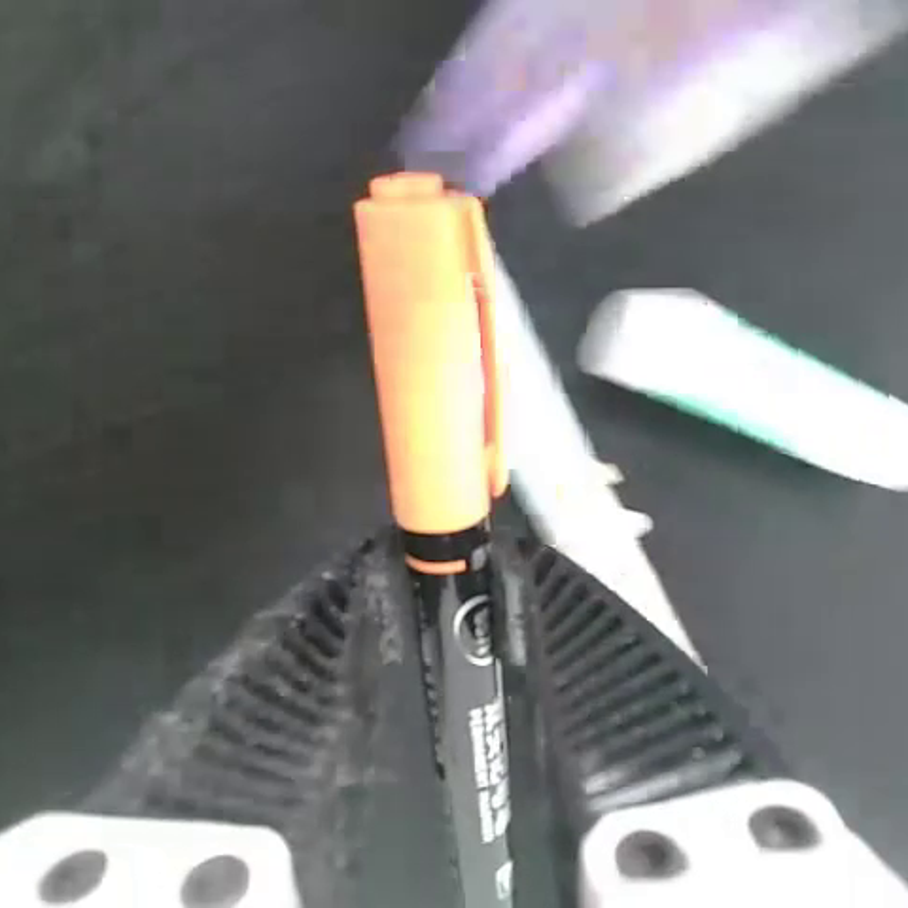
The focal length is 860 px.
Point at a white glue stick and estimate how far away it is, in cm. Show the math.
Pixel: (670, 345)
Edges: (751, 435), (788, 344)
Apparent span = sqrt((788 - 751)^2 + (435 - 344)^2) = 98 px
True span: about 2.4 cm
Depth = focal length * true span / apparent span = 860 * 2.4 / 98 = 21.1 cm
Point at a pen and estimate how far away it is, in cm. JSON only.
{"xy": [422, 235], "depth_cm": 10.6}
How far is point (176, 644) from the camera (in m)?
0.18
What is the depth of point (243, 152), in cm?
17.0
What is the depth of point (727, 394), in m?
0.20
